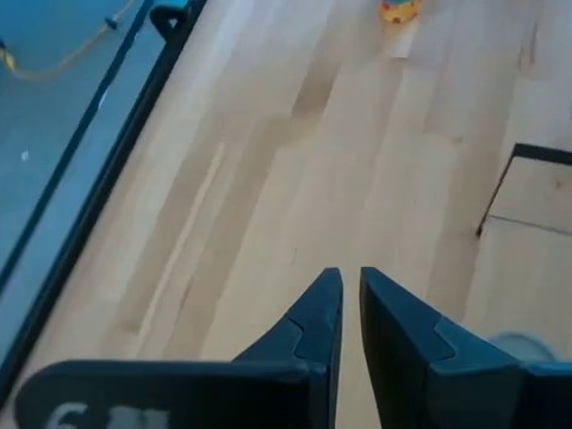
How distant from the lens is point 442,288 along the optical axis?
40.8cm

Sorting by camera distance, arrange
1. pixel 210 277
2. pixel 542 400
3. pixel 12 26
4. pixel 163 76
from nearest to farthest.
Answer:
pixel 542 400
pixel 210 277
pixel 163 76
pixel 12 26

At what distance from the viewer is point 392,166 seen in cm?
47.9

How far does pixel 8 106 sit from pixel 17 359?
2196mm

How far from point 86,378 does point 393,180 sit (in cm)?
46.5

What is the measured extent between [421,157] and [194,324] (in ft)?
1.144

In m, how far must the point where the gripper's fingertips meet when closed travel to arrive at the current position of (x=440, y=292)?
0.341

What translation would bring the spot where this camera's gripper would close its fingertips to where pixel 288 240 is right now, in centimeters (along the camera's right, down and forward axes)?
(-1.3, 1.2, 37.7)

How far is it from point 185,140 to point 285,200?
201mm

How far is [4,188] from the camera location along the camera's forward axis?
1.989m

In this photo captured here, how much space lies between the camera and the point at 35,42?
2362 mm

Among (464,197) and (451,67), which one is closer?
(464,197)

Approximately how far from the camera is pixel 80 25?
2.296 meters

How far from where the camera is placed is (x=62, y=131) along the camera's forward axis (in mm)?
2018

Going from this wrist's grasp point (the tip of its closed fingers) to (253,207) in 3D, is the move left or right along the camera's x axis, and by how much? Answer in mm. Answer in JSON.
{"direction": "left", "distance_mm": 60}

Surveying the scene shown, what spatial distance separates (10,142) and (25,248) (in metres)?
0.678

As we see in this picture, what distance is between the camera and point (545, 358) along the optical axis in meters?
0.255

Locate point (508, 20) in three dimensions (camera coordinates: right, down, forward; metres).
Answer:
(0.304, -0.265, 0.505)

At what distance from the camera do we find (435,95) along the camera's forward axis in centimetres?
49.7

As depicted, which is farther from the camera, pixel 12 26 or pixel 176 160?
pixel 12 26

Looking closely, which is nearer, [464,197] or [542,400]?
[542,400]

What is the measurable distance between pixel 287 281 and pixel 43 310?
35.1 cm

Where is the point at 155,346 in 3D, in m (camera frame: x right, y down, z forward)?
(-0.161, 0.164, 0.487)

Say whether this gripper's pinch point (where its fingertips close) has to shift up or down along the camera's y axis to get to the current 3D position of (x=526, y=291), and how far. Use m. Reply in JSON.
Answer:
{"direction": "down", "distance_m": 0.052}

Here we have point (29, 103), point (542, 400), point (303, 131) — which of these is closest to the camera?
point (542, 400)

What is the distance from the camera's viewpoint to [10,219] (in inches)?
74.54

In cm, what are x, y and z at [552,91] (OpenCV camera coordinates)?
(32.7, -15.2, 45.1)
